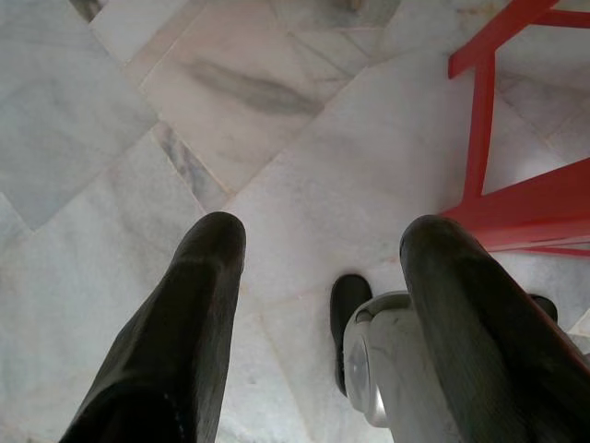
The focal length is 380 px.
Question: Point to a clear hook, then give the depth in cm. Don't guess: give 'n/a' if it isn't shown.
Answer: n/a

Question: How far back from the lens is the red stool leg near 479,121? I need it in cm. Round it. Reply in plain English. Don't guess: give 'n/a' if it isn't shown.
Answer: The red stool leg near 479,121 has a depth from the camera of 51 cm.

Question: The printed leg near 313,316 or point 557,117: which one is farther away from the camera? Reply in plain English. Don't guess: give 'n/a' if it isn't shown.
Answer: n/a

